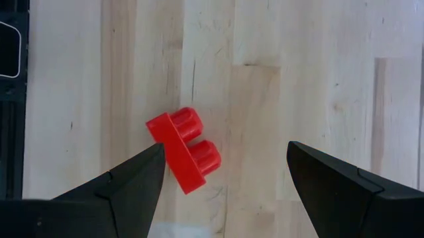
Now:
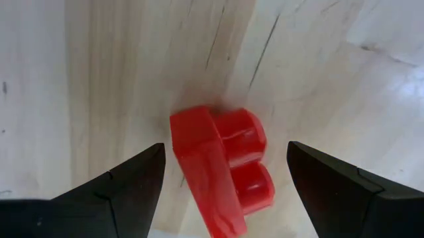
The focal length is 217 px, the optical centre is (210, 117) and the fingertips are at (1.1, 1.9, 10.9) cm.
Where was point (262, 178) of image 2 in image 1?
[209, 148]
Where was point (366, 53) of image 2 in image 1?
[249, 67]
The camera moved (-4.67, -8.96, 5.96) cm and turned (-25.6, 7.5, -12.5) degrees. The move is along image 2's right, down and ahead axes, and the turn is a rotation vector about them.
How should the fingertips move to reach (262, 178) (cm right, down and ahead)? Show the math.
Match in image 1: (209, 148)
Lens distortion: small
Without the rotation = (209, 148) rotated by (25.6, -7.5, 12.5) degrees = (184, 45)
Parallax in y = 45 - 178 = -133 px
Pixels from centre = 45 - 117 = -72 px
Depth = (focal length · move down - pixels from centre · move ahead) / parallax = (217 · (-8.96) - (-72) · 5.96) / (-133) = (-1944.32 - (-429.12)) / (-133) = -1515.2 / (-133) = 11.4 cm
Right of the camera = (x - centre x) · depth / focal length = (262 - 210) · 11.4 / 217 = 2.7 cm
Down from the camera = (y - centre y) · depth / focal length = (178 - 117) · 11.4 / 217 = 3.2 cm
Offset = (right, down, depth) - fingertips = (2.7, 3.2, 11.4) - (1.1, 1.9, 10.9) = (1.6, 1.3, 0.5) cm
If I closed now, would that point be between the fingertips? maybe
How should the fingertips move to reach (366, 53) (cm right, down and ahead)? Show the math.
Match in image 1: (249, 67)
Lens distortion: small
Without the rotation = (249, 67) rotated by (25.6, -7.5, 12.5) degrees = (250, -43)
Parallax in x = 250 - 366 = -116 px
Pixels from centre = 250 - 210 = 40 px
Depth = (focal length · move right - pixels from centre · move ahead) / parallax = (217 · (-4.67) - 40 · 5.96) / (-116) = (-1013.39 - 238.4) / (-116) = -1251.79 / (-116) = 10.8 cm
Right of the camera ≈ 7.9 cm
Down from the camera ≈ -3.3 cm
Offset = (right, down, depth) - fingertips = (7.9, -3.3, 10.8) - (1.1, 1.9, 10.9) = (6.8, -5.2, -0.1) cm
If I closed now, would that point be between the fingertips? no
